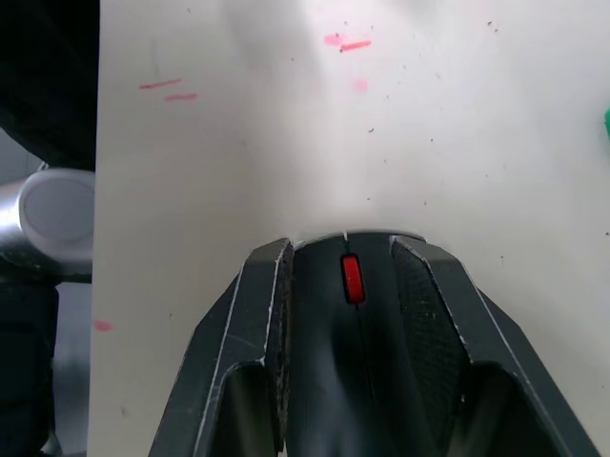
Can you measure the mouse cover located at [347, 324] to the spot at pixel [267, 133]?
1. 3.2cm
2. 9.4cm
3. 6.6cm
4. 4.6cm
2. 9.4cm
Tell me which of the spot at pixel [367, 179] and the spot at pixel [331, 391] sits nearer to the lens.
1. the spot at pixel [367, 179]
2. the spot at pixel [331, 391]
2. the spot at pixel [331, 391]
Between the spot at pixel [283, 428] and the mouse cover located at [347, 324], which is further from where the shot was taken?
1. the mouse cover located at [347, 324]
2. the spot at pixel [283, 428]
1. the mouse cover located at [347, 324]
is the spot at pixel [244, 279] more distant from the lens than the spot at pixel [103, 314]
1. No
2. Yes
1. No
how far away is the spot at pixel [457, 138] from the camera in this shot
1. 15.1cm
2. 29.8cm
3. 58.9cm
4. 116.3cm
1. 15.1cm
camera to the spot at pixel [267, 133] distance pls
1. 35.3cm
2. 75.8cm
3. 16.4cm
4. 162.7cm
3. 16.4cm
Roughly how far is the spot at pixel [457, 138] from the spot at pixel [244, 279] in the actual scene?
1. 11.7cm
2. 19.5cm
1. 11.7cm
